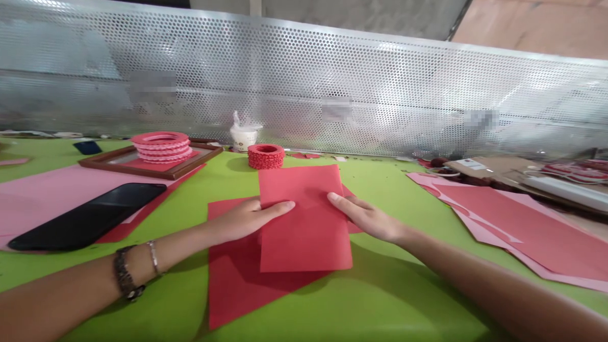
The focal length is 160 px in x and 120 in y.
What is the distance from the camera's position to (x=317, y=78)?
533 millimetres

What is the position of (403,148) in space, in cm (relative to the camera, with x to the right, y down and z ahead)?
(46.5, -14.0, 77.7)

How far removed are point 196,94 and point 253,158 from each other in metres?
0.425

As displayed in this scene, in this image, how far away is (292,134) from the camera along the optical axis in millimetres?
694

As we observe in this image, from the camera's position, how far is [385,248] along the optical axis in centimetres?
24.7

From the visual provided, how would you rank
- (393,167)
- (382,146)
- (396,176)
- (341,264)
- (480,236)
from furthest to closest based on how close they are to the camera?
(382,146) → (393,167) → (396,176) → (480,236) → (341,264)

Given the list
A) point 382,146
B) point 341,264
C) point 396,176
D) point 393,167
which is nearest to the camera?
point 341,264

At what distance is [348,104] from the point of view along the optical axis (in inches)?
24.05

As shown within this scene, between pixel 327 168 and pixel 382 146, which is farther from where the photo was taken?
pixel 382 146

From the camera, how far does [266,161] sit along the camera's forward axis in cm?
45.8

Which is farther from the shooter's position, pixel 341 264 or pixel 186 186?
pixel 186 186

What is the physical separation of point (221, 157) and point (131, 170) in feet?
0.680

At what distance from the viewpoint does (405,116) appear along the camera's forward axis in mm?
671

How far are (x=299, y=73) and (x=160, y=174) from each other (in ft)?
1.851

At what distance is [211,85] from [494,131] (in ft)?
3.994

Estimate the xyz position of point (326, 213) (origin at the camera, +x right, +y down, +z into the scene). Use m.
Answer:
(0.028, 0.070, 0.204)

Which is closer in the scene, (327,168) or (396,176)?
(327,168)

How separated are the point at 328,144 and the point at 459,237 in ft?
1.842

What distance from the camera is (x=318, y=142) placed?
2.393 feet

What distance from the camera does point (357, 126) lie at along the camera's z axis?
68.1 cm

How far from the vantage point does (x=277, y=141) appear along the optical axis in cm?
71.9

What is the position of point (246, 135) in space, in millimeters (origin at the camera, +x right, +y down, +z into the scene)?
(-206, -172, 565)

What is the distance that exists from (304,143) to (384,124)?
35.1cm
